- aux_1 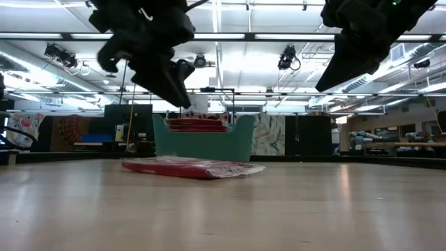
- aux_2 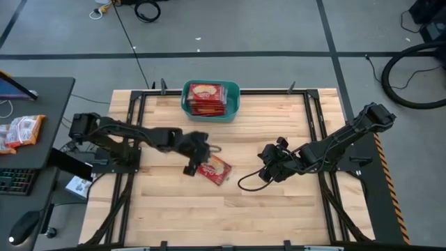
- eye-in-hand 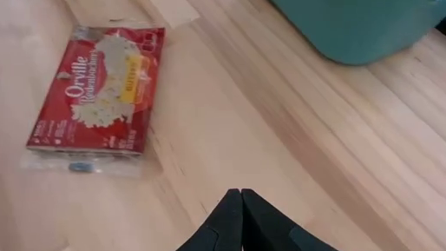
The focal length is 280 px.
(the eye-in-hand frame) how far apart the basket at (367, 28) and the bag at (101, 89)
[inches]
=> Around 10.4 in
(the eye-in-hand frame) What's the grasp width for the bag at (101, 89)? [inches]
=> Around 4.0 in
